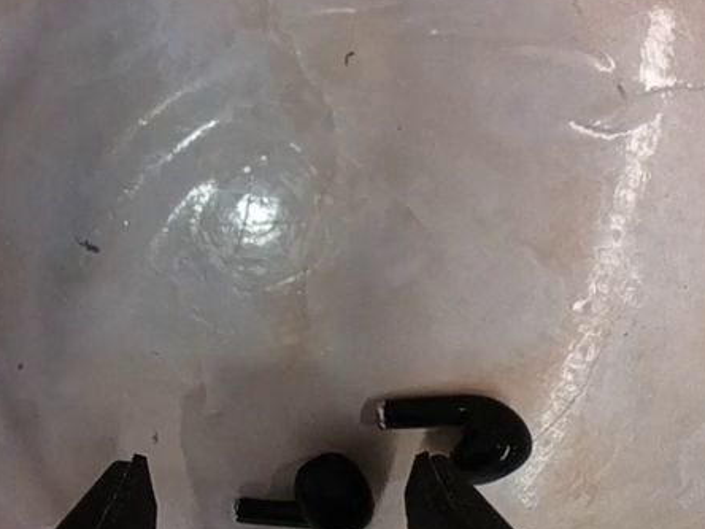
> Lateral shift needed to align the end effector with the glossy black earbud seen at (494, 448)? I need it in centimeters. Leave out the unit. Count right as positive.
+4.4
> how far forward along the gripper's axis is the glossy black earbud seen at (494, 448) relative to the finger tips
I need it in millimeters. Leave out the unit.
7
